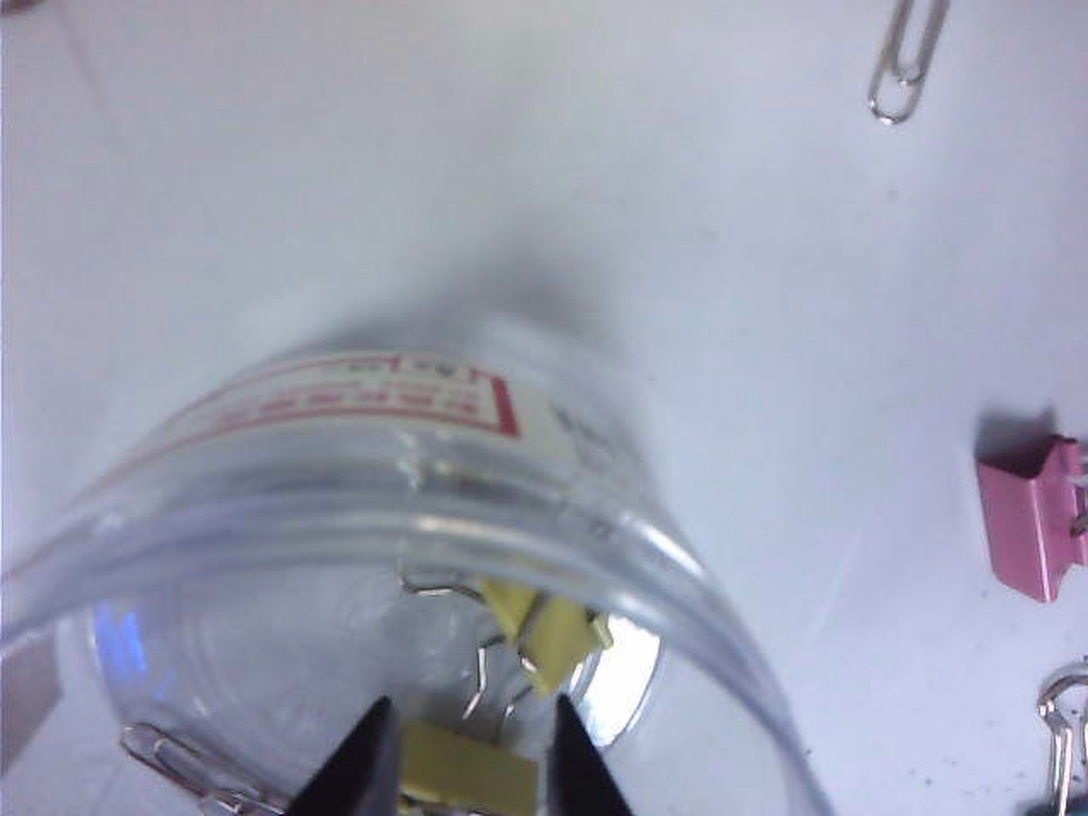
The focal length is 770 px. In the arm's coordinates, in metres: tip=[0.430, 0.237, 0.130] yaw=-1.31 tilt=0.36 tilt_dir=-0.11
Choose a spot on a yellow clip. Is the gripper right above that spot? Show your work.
Yellow clip: at (451, 772)
Spot straight below the gripper: (476, 595)
Gap right in the picture ~ -0.005 m
Gap up in the picture ~ -0.034 m
Picture right, in the arm's axes = (cos(yaw), sin(yaw)) = (cos(-1.31), sin(-1.31)) = (0.258, -0.966)
Picture up, in the arm's axes = (-sin(yaw), cos(yaw)) = (0.966, 0.258)
Move = gap right * picture right + gap up * picture up = -0.005 * (0.258, -0.966) + (-0.034) * (0.966, 0.258) = (-0.034, -0.004) m
Target = tip + move = (0.430, 0.237) + (-0.034, -0.004) = (0.396, 0.233) m
Distance to move = sqrt((-0.034)**2 + (-0.004)**2) = 0.034 m
Lined up (within 0.02 m)? 0.034 >= 0.02, so no
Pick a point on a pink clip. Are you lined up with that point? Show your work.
Pink clip: at (1032, 492)
Spot straight below the gripper: (476, 595)
Gap right in the picture ~ 0.094 m
Gap up in the picture ~ 0.015 m
Picture right, in the arm's axes = (cos(yaw), sin(yaw)) = (cos(-1.31), sin(-1.31)) = (0.258, -0.966)
Picture up, in the arm's axes = (-sin(yaw), cos(yaw)) = (0.966, 0.258)
Move = gap right * picture right + gap up * picture up = 0.094 * (0.258, -0.966) + 0.015 * (0.966, 0.258) = (0.039, -0.087) m
Target = tip + move = (0.430, 0.237) + (0.039, -0.087) = (0.469, 0.150) m
Distance to move = sqrt(0.039**2 + (-0.087)**2) = 0.095 m
Lined up (within 0.02 m)? 0.095 >= 0.02, so no
